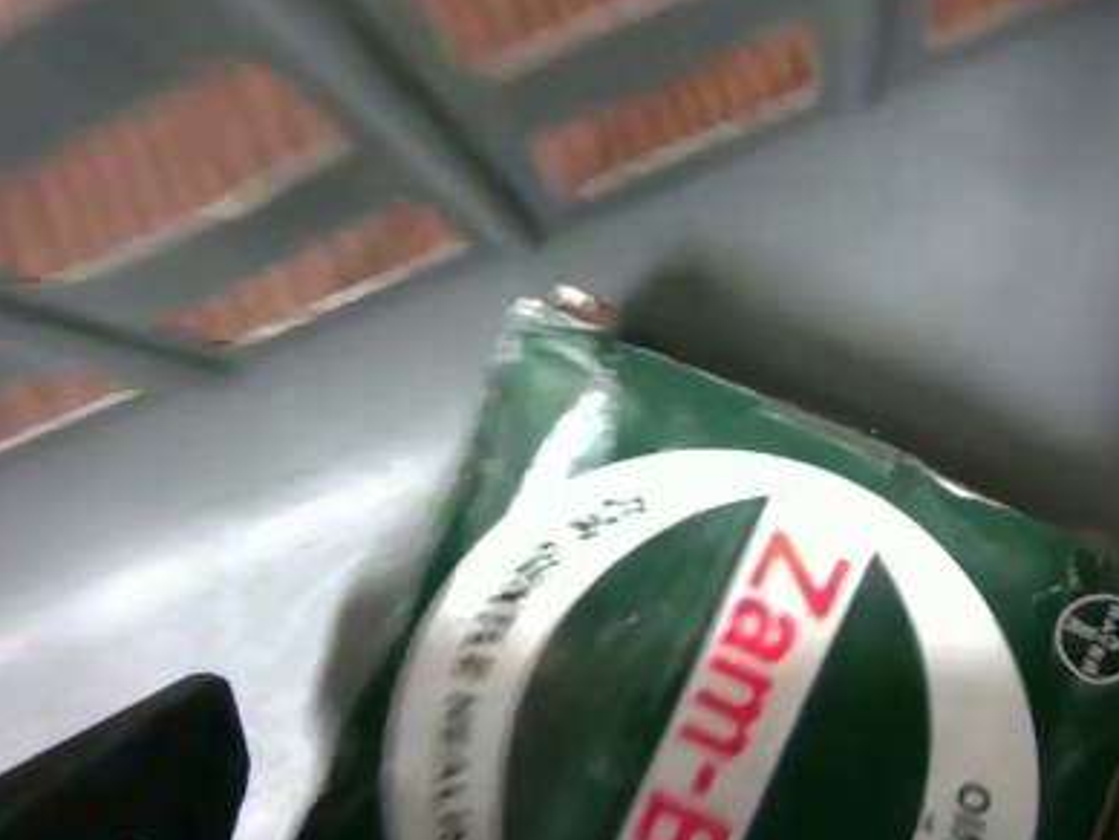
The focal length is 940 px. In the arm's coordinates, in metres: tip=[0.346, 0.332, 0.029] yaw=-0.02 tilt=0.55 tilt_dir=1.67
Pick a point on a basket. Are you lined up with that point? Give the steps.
Basket: at (341, 53)
Where the gripper would land: (683, 732)
Gap right in the picture ≈ -0.018 m
Gap up in the picture ≈ 0.052 m
Picture right, in the arm's axes = (cos(yaw), sin(yaw)) = (cos(-0.02), sin(-0.02)) = (1.000, -0.020)
Picture up, in the arm's axes = (-sin(yaw), cos(yaw)) = (0.020, 1.000)
Move = gap right × picture right + gap up × picture up = -0.018 × (1.000, -0.020) + 0.052 × (0.020, 1.000) = (-0.017, 0.052) m
Goal = tip + move = (0.346, 0.332) + (-0.017, 0.052) = (0.329, 0.384) m
Distance to move = √((-0.017)² + 0.052²) = 0.055 m
Lined up (within 0.02 m)? 0.055 ≥ 0.02, so no
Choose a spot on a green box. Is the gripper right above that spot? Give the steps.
Green box: at (745, 659)
Where the gripper would land: (683, 732)
Gap right in the picture ≈ 0.007 m
Gap up in the picture ≈ 0.010 m
Picture right, in the arm's axes = (cos(yaw), sin(yaw)) = (cos(-0.02), sin(-0.02)) = (1.000, -0.020)
Picture up, in the arm's axes = (-sin(yaw), cos(yaw)) = (0.020, 1.000)
Move = gap right × picture right + gap up × picture up = 0.007 × (1.000, -0.020) + 0.010 × (0.020, 1.000) = (0.007, 0.010) m
Goal = tip + move = (0.346, 0.332) + (0.007, 0.010) = (0.353, 0.342) m
Distance to move = √(0.007² + 0.010²) = 0.012 m
Lined up (within 0.02 m)? 0.012 < 0.02, so yes
